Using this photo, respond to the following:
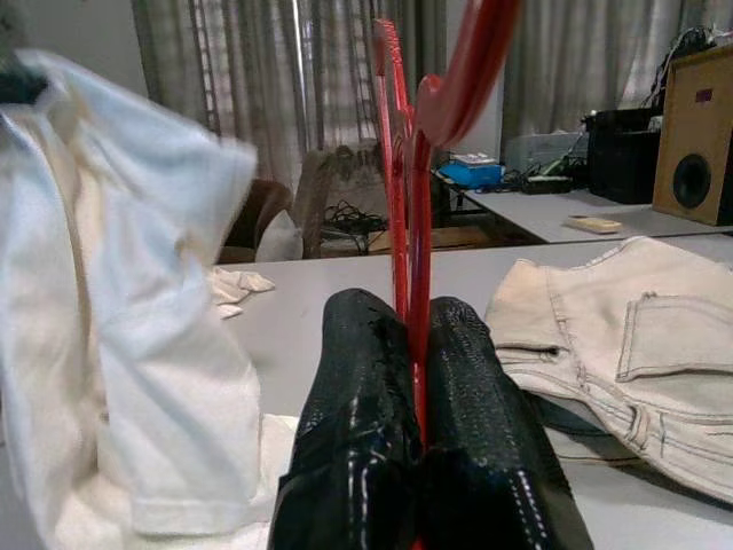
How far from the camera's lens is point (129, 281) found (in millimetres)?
297

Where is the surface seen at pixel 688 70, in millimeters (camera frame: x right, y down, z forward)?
(669, -426, 958)

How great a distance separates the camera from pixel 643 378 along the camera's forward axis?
14.88 inches

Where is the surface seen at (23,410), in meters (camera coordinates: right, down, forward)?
(-0.195, 0.077, 0.258)

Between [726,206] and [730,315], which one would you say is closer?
[730,315]

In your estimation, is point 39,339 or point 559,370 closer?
point 39,339

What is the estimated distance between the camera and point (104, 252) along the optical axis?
0.30m

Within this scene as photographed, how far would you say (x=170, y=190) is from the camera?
31.8 centimetres

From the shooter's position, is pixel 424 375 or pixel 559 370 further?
pixel 559 370

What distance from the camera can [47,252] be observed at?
27.7cm

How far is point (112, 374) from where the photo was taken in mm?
285

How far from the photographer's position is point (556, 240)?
884 mm

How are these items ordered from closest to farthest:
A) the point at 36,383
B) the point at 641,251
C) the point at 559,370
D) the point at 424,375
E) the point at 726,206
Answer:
the point at 424,375 < the point at 36,383 < the point at 559,370 < the point at 641,251 < the point at 726,206

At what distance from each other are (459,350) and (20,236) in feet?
0.97

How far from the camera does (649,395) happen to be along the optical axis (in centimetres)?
36.1

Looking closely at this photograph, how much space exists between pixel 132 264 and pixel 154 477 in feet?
0.44

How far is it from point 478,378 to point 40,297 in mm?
294

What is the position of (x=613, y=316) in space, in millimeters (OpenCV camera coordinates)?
(251, 44, 472)

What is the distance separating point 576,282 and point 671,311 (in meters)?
0.15

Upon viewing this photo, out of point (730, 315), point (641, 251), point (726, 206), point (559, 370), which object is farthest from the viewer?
point (726, 206)

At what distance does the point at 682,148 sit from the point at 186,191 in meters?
1.07

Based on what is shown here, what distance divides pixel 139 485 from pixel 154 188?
0.19 meters

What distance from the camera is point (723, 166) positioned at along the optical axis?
87.5 centimetres
